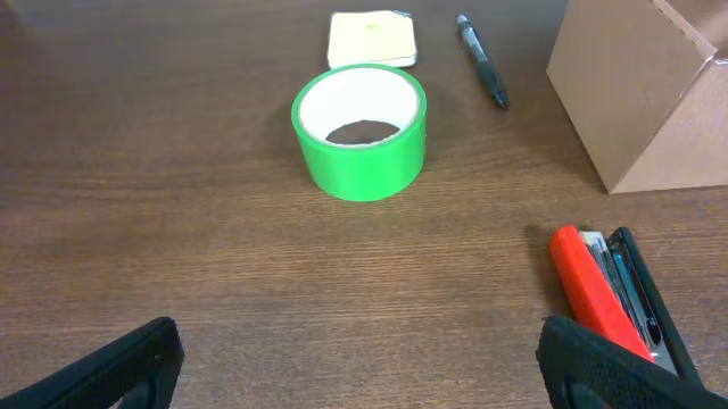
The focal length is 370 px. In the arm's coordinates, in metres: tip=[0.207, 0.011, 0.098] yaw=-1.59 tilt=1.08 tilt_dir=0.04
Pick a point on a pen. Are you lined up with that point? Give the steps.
Pen: pixel (486, 69)
Where the gripper would land, going straight down: (386, 400)
Gap right in the image ≈ 0.092 m
Gap up in the image ≈ 0.253 m
Image right, in the arm's axes = (cos(yaw), sin(yaw)) = (cos(-1.59), sin(-1.59)) = (-0.019, -1.000)
Image up, in the arm's axes = (-sin(yaw), cos(yaw)) = (1.000, -0.019)
Move = gap right * image right + gap up * image up = 0.092 * (-0.019, -1.000) + 0.253 * (1.000, -0.019) = (0.251, -0.097) m
Goal = tip + move = (0.207, 0.011) + (0.251, -0.097) = (0.458, -0.086) m
Distance to move = sqrt(0.251^2 + (-0.097)^2) = 0.269 m
Lined up (within 0.02 m)? 0.269 >= 0.02, so no
